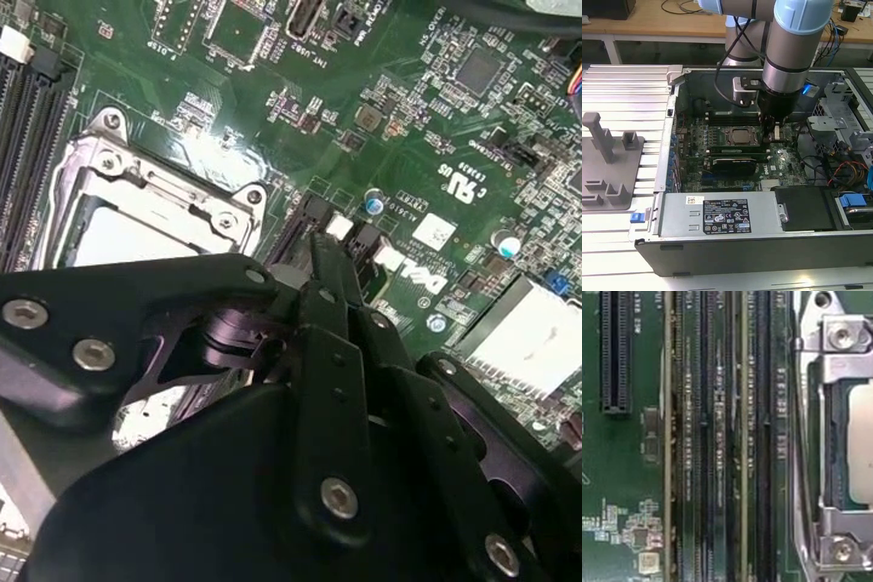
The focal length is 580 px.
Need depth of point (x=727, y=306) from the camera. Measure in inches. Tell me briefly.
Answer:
Depth: 7 in.
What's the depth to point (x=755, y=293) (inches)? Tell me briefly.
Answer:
Depth: 7 in.
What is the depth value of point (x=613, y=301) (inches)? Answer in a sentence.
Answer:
Point (x=613, y=301) sits about 7 in away.
